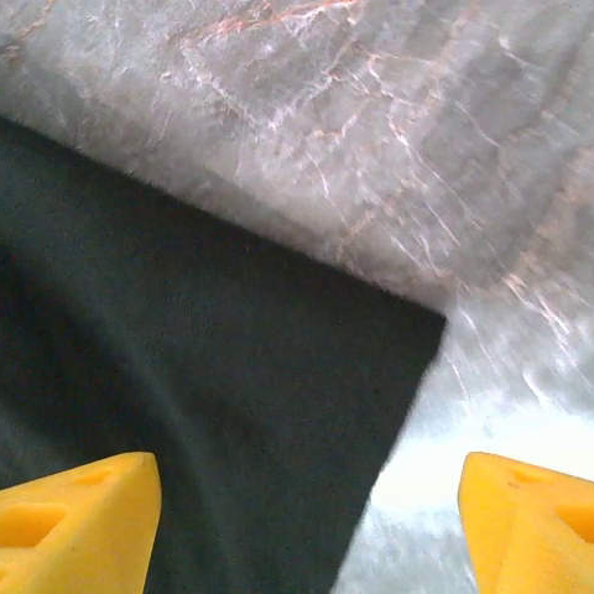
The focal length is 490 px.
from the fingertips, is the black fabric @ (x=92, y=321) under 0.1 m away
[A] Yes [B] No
A
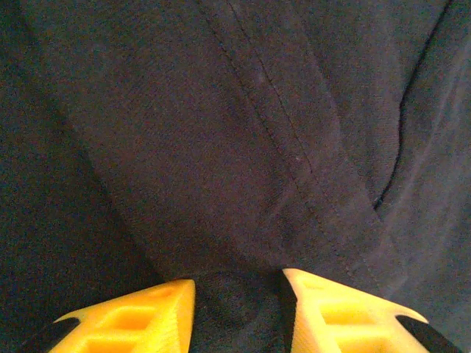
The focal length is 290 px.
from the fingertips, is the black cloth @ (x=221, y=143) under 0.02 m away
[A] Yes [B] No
B
